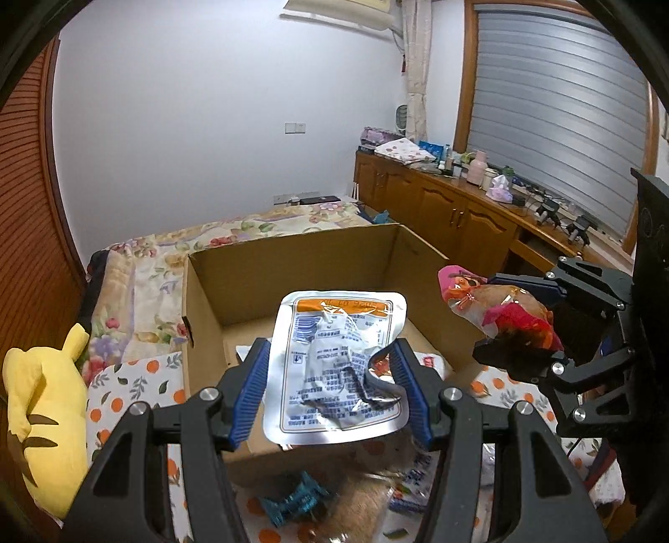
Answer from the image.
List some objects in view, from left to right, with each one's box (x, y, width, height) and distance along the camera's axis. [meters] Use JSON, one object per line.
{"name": "floral bedding", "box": [79, 202, 290, 183], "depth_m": 0.638}
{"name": "cardboard box", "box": [182, 224, 301, 238], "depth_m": 0.319}
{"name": "clear plastic snack package", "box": [263, 291, 146, 154], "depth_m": 0.102}
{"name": "wooden cabinet", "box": [355, 156, 28, 55], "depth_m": 2.087}
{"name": "wooden cabinet", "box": [371, 168, 17, 45], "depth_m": 2.055}
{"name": "wooden cabinet", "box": [383, 165, 37, 65], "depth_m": 1.788}
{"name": "wooden cabinet", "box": [413, 180, 54, 78], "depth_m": 1.505}
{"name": "wooden cabinet", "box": [454, 202, 63, 75], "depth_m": 1.240}
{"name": "pink bottle", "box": [467, 150, 21, 37], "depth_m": 1.381}

